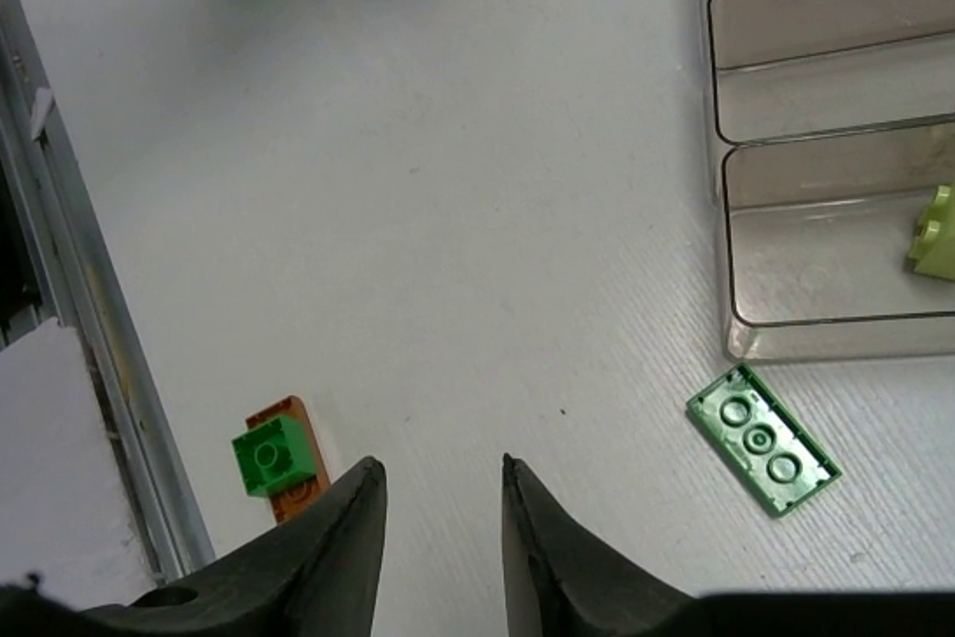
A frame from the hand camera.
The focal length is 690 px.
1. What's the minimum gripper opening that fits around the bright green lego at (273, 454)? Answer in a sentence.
To grasp the bright green lego at (273, 454), the gripper must open about 1.5 inches.
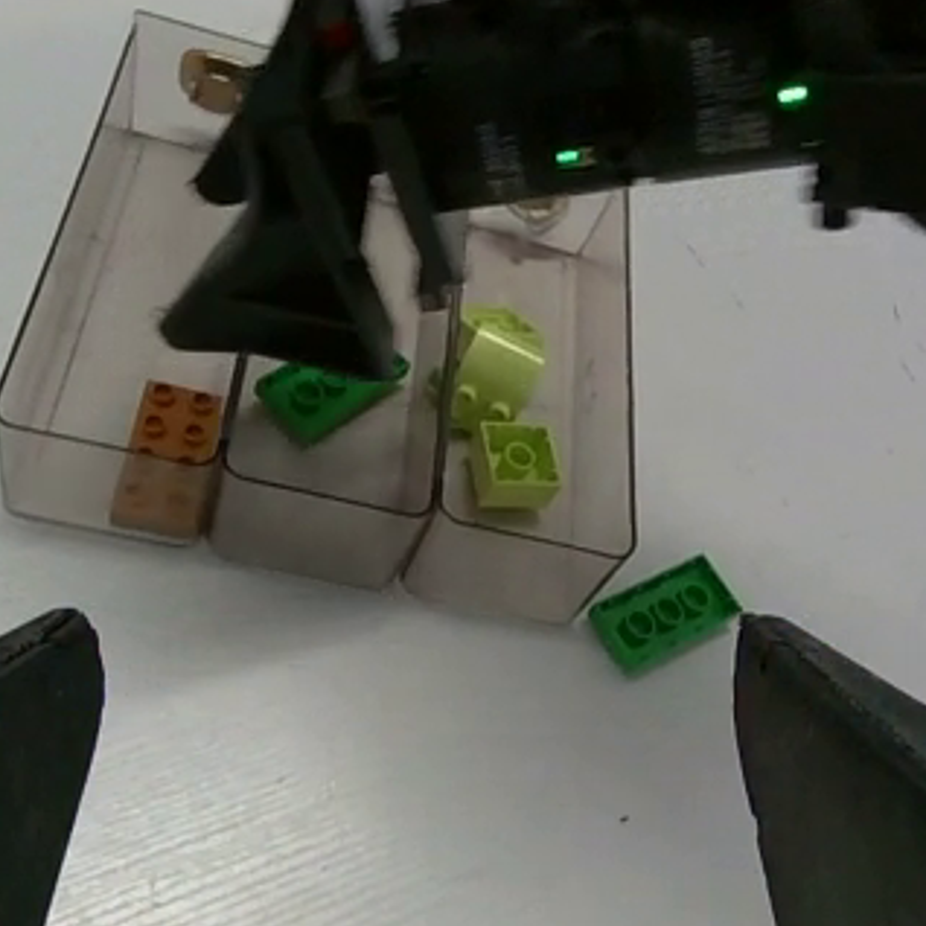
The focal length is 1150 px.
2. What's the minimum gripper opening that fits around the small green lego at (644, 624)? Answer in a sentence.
To grasp the small green lego at (644, 624), the gripper must open about 1.3 inches.
